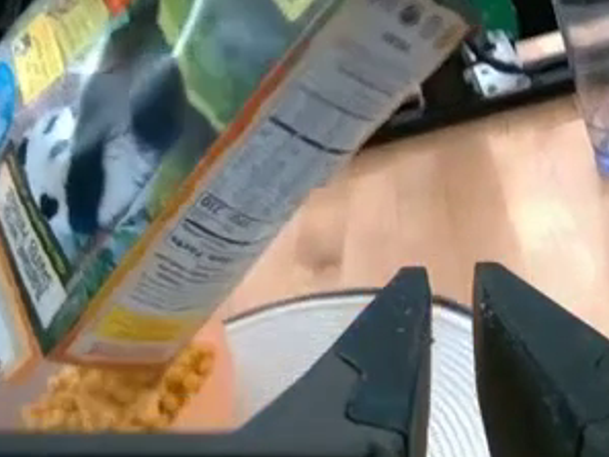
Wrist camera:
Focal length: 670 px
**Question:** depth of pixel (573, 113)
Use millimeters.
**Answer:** 646 mm

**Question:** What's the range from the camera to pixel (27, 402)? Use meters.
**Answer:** 0.475 m

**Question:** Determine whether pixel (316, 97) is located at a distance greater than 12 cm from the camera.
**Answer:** Yes

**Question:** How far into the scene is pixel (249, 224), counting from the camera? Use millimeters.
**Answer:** 295 mm

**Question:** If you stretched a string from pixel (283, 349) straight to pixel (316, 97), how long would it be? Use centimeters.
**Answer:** 28.7 cm

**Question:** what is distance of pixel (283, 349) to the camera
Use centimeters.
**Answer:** 50.3 cm

